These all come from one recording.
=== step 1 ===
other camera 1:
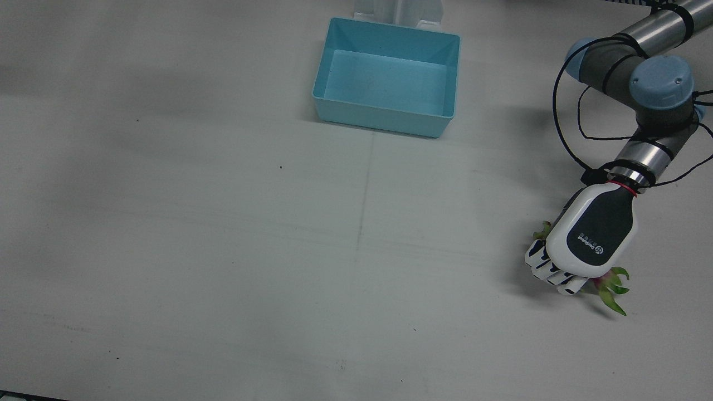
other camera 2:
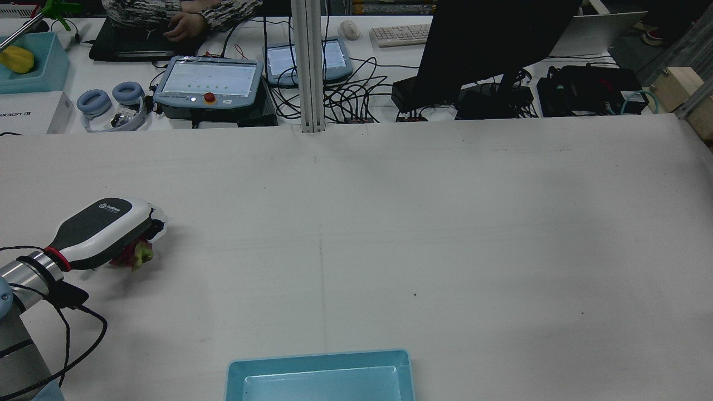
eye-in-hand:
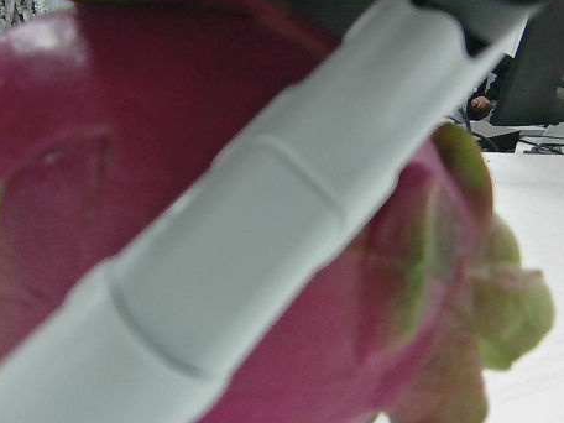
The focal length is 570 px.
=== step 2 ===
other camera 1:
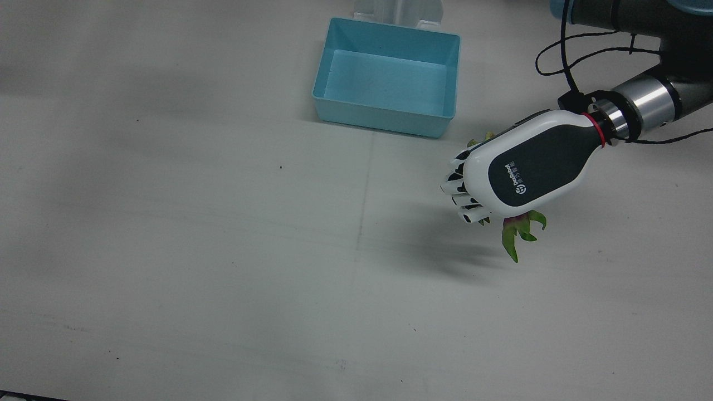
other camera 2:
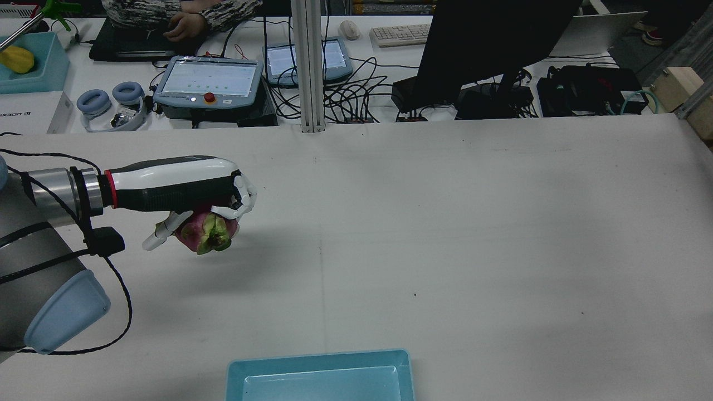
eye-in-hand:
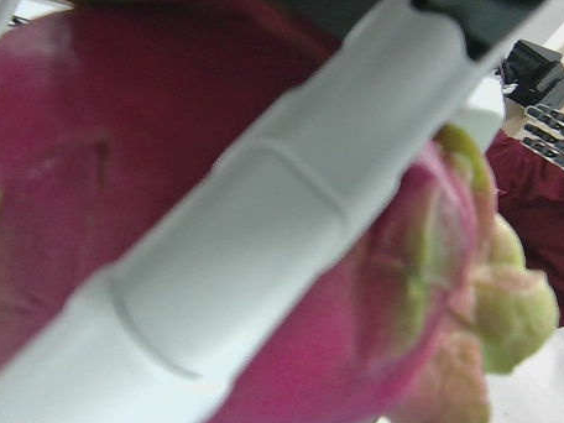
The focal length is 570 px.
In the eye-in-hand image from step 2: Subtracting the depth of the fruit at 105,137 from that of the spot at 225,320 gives -2.1 cm.
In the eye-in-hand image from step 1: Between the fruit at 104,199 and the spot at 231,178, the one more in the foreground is the spot at 231,178.
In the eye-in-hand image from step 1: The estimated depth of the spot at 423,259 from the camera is 9.8 cm.
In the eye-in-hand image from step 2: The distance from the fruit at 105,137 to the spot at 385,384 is 5.9 cm.
